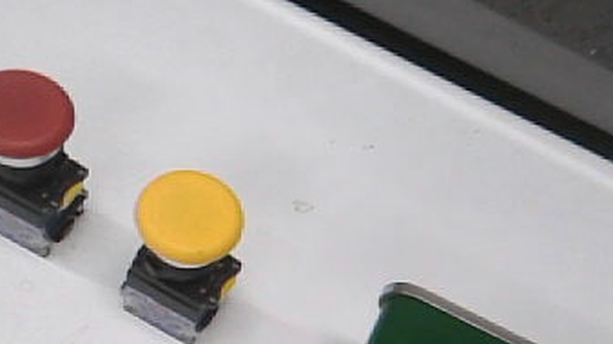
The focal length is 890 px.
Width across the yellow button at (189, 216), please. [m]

That'd be about 0.036 m.

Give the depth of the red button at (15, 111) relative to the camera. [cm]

The red button at (15, 111) sits about 31.8 cm away.

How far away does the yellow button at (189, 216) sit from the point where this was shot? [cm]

That's 31.5 cm.

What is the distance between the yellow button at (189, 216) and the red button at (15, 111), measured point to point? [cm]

Estimated: 7.2 cm.

